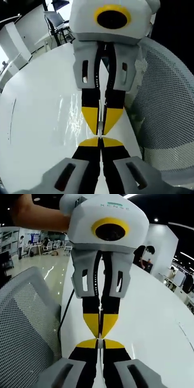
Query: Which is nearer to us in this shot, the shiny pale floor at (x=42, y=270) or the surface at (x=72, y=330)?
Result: surface at (x=72, y=330)
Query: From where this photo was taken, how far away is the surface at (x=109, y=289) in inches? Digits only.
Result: 4.4
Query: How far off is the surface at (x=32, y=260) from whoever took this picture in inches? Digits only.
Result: 123.5
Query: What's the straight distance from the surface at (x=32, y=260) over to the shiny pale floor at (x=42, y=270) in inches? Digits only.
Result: 70.9
